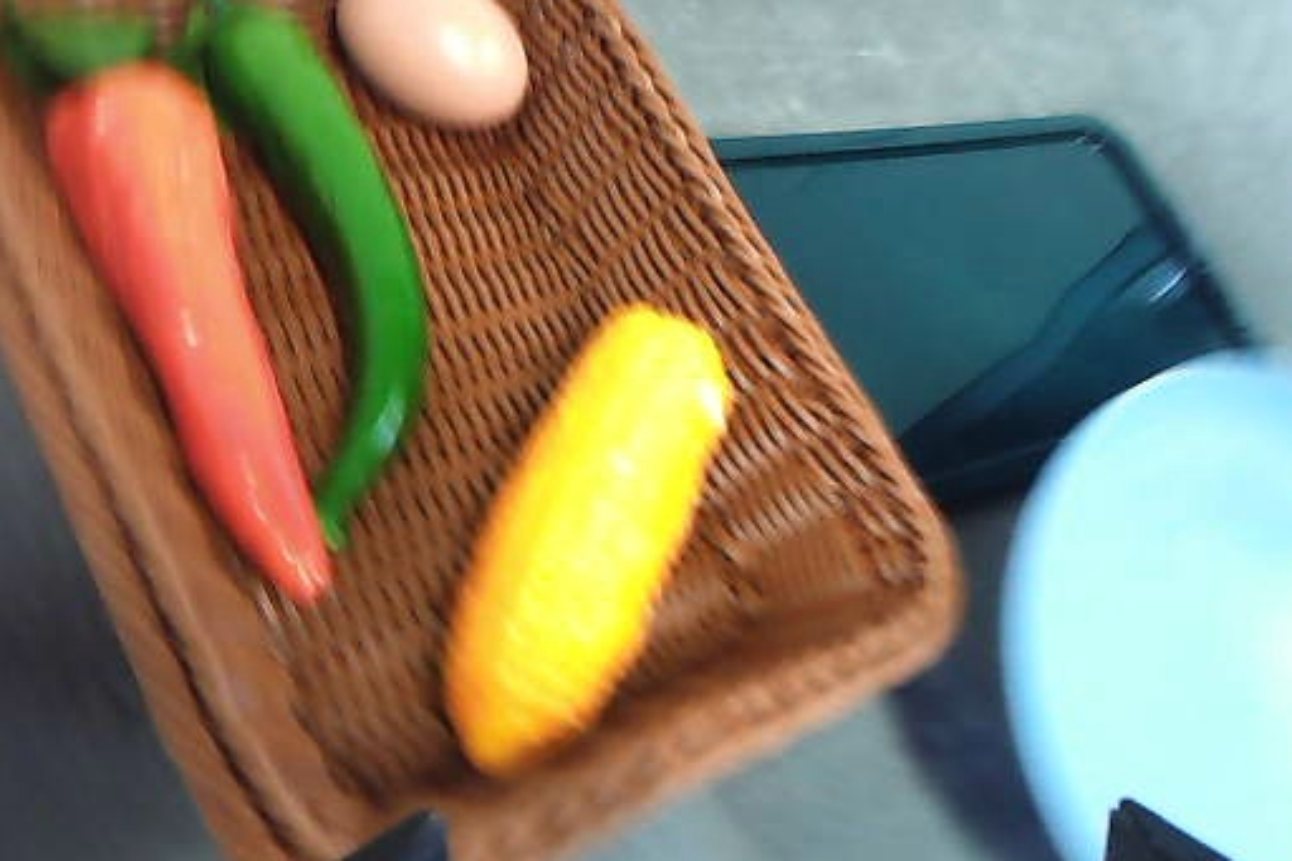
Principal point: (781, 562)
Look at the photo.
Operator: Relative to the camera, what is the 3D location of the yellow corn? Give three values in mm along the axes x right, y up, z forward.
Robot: (-49, 7, 288)
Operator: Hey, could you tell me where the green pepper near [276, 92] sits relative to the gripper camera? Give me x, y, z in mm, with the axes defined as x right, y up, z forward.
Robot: (-141, 132, 323)
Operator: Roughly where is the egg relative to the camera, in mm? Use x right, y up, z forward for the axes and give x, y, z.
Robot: (-104, 157, 352)
